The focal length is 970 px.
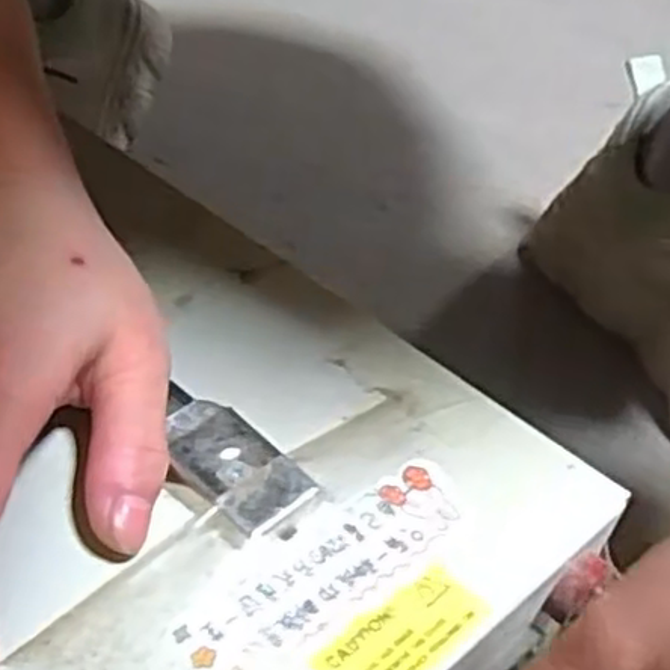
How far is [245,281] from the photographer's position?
0.971 feet

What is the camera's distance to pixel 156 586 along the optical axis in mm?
210

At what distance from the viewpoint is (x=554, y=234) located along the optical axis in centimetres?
54.3

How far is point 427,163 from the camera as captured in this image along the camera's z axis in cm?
63.4

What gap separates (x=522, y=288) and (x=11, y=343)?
14.74 inches

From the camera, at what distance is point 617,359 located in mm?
502

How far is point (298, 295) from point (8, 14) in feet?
0.376

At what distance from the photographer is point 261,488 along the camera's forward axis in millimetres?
228

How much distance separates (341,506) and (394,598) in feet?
0.089

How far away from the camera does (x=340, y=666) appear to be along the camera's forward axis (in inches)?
8.07

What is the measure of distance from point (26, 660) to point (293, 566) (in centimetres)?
6.4

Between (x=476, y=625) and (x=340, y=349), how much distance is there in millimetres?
89

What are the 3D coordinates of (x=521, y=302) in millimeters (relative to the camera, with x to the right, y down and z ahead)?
(96, -16, 540)

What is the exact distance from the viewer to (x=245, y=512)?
0.732 feet

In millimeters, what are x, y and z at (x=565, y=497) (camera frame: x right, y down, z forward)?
(55, 41, 250)

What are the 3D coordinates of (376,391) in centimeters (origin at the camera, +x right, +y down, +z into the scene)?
(1.0, 1.6, 26.8)

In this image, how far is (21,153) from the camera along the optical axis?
0.809 feet
